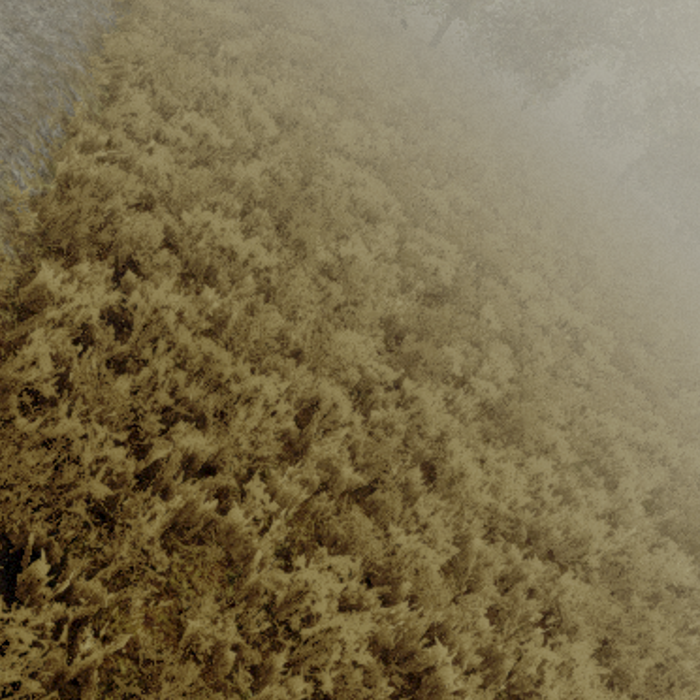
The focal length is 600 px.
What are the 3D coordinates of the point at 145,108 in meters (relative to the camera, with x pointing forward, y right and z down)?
(7.02, -2.52, -3.00)

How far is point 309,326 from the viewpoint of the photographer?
622cm

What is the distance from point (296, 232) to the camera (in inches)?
271

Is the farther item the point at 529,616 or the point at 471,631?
the point at 529,616

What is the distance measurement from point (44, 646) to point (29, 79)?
524 cm

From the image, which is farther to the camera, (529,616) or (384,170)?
(384,170)

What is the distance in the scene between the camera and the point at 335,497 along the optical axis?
213 inches

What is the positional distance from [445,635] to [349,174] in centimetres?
704

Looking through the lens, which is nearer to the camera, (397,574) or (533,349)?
(397,574)

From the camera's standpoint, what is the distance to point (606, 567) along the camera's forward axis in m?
7.17

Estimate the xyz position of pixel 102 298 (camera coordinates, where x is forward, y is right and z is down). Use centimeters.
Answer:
(476, -198, -44)

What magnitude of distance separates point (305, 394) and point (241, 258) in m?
1.62

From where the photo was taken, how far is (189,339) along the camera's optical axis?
15.2ft

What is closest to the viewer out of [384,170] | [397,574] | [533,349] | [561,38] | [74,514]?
[74,514]

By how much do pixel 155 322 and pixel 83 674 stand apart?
8.24ft

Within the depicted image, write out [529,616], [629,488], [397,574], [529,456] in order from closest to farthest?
[397,574] → [529,616] → [529,456] → [629,488]

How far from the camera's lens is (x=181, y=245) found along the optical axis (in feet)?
19.7

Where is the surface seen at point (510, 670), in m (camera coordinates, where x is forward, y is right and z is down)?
(5.17, 1.26, 2.46)

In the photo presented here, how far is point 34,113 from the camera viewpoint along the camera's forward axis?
5568 millimetres

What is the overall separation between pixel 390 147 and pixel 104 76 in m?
6.54

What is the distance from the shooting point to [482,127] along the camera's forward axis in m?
20.7

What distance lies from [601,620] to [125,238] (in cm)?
556

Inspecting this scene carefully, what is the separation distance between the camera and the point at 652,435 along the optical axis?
31.2ft
